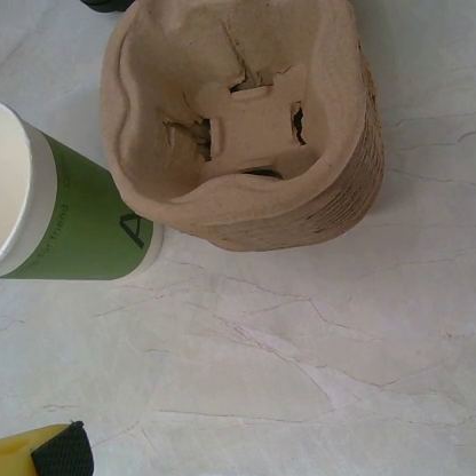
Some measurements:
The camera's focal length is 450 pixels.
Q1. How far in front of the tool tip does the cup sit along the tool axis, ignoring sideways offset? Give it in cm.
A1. Approximately 12.0 cm.

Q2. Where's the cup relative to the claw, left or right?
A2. Left.

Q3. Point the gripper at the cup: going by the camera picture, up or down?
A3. Up.

